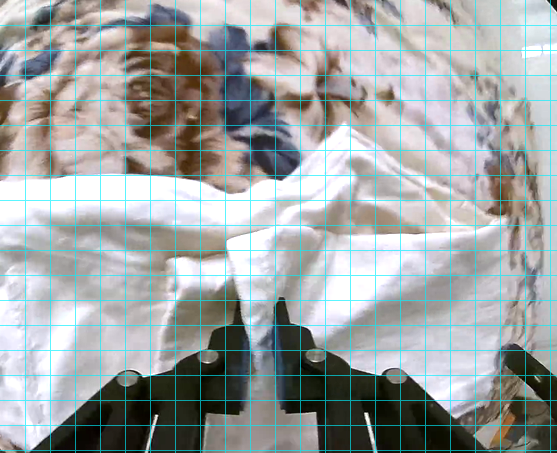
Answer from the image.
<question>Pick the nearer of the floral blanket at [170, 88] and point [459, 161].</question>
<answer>the floral blanket at [170, 88]</answer>
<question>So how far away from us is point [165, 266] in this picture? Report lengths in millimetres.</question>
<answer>122 mm</answer>
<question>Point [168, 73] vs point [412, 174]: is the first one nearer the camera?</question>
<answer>yes</answer>
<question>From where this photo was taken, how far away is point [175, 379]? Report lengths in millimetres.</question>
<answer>64 mm</answer>
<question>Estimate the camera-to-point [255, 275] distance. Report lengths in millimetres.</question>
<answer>115 mm</answer>
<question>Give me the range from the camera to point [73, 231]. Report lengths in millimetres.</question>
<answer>101 mm</answer>
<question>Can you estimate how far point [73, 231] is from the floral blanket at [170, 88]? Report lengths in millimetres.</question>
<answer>112 mm</answer>
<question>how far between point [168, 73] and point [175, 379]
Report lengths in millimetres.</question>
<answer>183 mm</answer>
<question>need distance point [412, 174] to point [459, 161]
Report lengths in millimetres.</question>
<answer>101 mm</answer>
